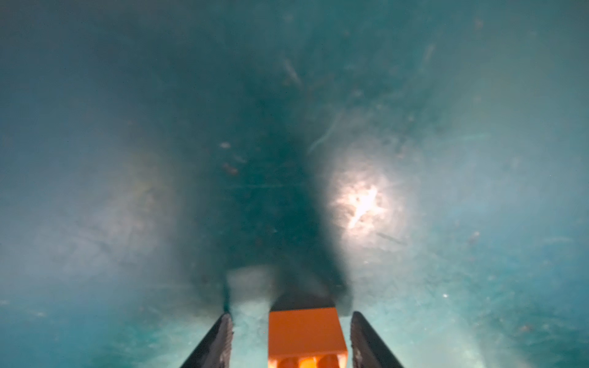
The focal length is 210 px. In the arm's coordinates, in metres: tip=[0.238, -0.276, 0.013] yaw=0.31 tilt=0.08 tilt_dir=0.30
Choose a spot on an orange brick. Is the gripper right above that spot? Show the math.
Orange brick: pixel (306, 338)
Spot straight below the gripper: (291, 310)
Gap right in the image ≈ 0.005 m
Gap up in the image ≈ 0.000 m
Image right, in the arm's axes = (cos(yaw), sin(yaw)) = (cos(0.31), sin(0.31)) = (0.952, 0.305)
Image up, in the arm's axes = (-sin(yaw), cos(yaw)) = (-0.305, 0.952)
Move = gap right * image right + gap up * image up = 0.005 * (0.952, 0.305) + 0.000 * (-0.305, 0.952) = (0.005, 0.002) m
Target = tip + move = (0.238, -0.276) + (0.005, 0.002) = (0.243, -0.274) m
Distance to move = sqrt(0.005^2 + 0.002^2) = 0.005 m
Lined up (within 0.02 m)? 0.005 < 0.02, so yes
